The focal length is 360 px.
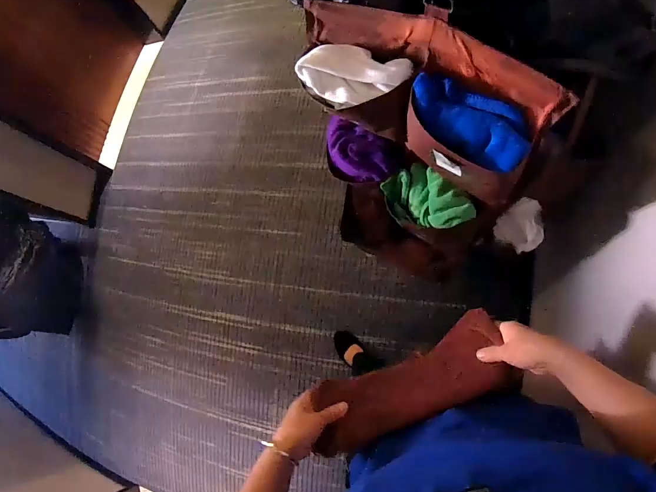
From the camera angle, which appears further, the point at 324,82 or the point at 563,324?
the point at 563,324

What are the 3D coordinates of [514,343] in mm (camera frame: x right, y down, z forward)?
(234, 126, 406)

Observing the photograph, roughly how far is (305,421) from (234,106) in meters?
1.452

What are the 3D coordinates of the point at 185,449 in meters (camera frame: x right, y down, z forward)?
(-0.658, 0.878, 1.332)

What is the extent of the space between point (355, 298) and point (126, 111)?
62.78 inches

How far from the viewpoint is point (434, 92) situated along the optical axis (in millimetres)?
401

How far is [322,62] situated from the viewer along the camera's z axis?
17.19 inches

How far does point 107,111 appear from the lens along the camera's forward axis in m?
1.657

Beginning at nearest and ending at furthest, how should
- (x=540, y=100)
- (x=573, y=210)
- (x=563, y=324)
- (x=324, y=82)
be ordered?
(x=540, y=100), (x=324, y=82), (x=573, y=210), (x=563, y=324)

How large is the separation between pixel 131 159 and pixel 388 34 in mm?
1633

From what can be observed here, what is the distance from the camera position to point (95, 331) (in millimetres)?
1430

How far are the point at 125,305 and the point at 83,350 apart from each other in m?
0.379

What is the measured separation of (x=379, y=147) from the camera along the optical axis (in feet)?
1.942

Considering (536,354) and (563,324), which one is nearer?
(536,354)

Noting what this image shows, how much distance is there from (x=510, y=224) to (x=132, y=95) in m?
1.969

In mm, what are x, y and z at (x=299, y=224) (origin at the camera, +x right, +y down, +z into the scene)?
(-110, -81, 1395)

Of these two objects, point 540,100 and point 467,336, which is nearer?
point 540,100

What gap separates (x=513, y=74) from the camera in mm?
352

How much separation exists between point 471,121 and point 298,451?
455 mm

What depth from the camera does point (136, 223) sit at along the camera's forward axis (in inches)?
61.00

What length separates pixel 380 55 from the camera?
44.7 cm

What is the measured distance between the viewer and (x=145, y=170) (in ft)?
5.186

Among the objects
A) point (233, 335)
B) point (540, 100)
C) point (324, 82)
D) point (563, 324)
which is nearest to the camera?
point (540, 100)
